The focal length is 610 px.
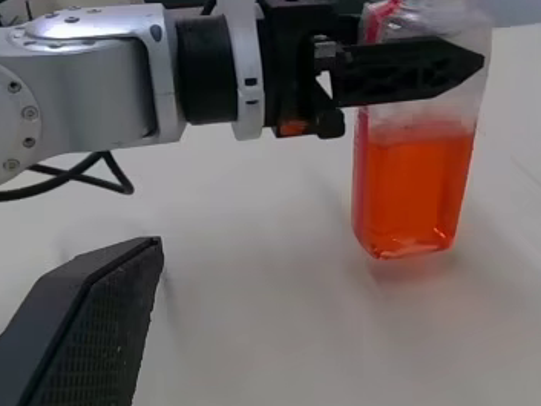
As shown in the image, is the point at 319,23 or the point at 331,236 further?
the point at 331,236

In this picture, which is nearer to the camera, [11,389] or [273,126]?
[11,389]

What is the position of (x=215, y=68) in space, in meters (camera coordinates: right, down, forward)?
(-0.023, -0.059, 0.264)

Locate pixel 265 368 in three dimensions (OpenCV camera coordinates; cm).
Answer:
(-0.2, 8.1, 29.6)

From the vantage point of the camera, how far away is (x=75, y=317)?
7.2 cm

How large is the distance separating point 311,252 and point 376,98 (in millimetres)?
124

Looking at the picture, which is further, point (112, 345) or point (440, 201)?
point (440, 201)

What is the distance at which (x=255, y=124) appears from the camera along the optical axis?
280 millimetres

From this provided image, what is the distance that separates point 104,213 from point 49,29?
0.564ft

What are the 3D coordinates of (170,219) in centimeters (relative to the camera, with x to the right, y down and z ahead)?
(-6.4, 1.1, 39.8)

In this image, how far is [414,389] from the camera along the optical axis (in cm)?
28.2

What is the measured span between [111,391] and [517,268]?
0.315 meters

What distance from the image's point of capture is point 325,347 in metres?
0.305

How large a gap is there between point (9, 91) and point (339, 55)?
13.3 centimetres

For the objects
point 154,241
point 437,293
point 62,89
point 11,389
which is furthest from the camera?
point 437,293

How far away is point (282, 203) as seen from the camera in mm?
410

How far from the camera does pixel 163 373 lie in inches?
11.60

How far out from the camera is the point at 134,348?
0.295ft

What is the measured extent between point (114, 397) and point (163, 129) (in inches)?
8.03

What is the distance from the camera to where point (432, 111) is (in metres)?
0.293

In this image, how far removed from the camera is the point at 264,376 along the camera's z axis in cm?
29.2

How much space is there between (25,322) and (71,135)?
0.655ft

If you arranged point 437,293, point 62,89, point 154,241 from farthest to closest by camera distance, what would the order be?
point 437,293 → point 62,89 → point 154,241
